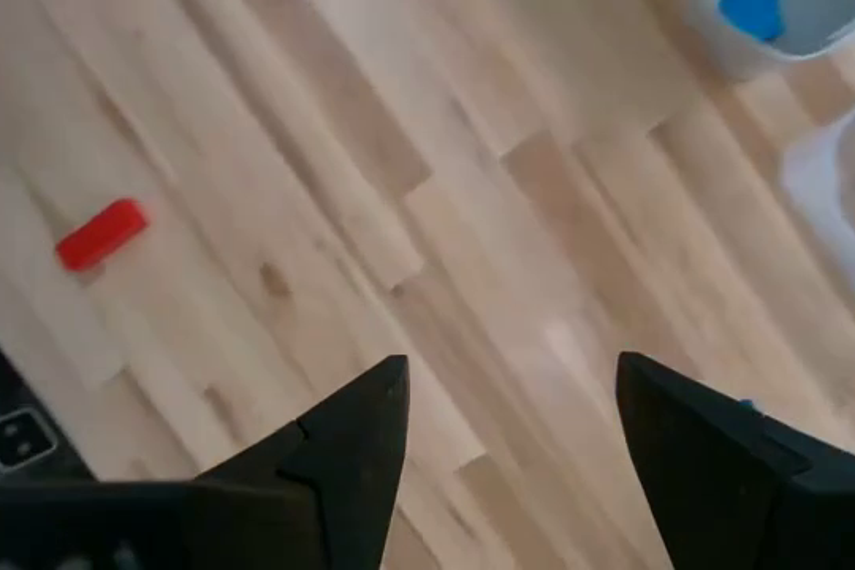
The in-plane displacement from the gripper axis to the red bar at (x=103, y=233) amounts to 30.3 cm left and 4.6 cm down.
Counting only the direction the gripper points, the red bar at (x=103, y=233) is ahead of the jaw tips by 29.5 cm.
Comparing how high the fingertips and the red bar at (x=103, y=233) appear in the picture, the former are lower.
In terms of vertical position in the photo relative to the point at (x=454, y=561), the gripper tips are further up.
